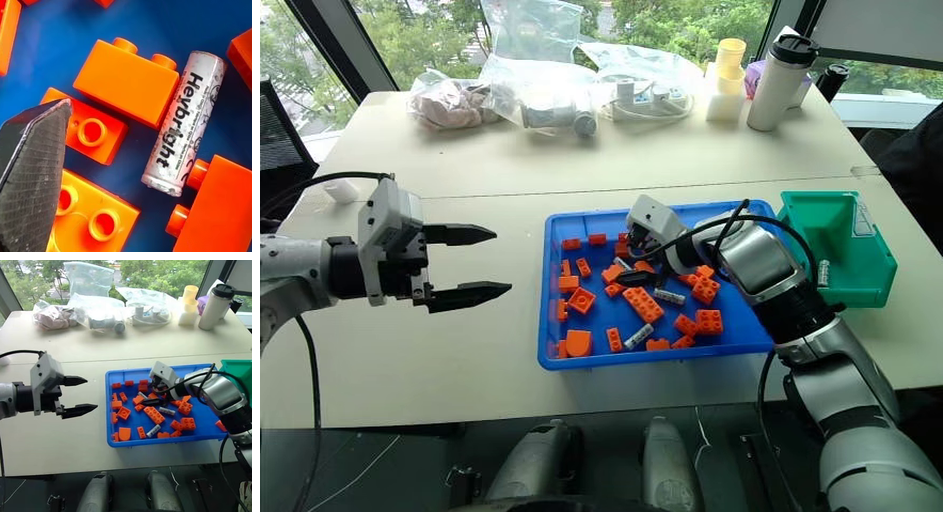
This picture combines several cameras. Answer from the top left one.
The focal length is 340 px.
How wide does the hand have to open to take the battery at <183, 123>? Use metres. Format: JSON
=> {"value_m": 0.015}
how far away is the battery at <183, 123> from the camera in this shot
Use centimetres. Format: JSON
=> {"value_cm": 11.8}
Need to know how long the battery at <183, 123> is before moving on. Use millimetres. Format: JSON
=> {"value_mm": 51}
